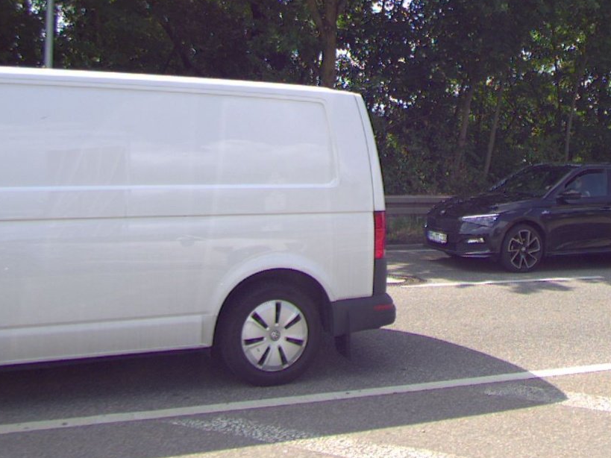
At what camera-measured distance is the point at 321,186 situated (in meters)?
4.84

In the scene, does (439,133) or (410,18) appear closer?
(439,133)

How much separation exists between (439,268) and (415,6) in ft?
38.3

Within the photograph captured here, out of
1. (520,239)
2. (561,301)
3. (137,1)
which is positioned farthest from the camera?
(137,1)

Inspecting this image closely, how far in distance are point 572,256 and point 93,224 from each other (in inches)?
323

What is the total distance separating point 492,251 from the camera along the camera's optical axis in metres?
11.2

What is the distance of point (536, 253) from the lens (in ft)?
32.4

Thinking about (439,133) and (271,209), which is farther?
(439,133)

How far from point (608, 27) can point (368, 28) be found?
613 centimetres

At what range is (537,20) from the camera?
1384 centimetres

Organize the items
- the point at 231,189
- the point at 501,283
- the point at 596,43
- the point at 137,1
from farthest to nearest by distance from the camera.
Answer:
the point at 137,1 → the point at 596,43 → the point at 501,283 → the point at 231,189

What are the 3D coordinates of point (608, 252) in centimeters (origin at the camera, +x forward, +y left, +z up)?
(1140, -480, -36)

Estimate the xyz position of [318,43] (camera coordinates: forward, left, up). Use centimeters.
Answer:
(1553, -29, 383)

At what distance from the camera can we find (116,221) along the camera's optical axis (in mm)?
4391

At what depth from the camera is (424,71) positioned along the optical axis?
53.7ft

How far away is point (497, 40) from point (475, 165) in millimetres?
4897

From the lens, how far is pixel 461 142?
1748 centimetres

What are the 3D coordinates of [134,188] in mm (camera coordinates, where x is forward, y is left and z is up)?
(4424, 1001, 235)

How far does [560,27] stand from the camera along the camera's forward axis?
24.7 meters

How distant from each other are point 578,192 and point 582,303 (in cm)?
314

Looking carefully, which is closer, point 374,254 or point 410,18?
point 374,254

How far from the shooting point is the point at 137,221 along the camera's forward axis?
14.5 feet

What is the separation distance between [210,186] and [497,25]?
38.3 feet
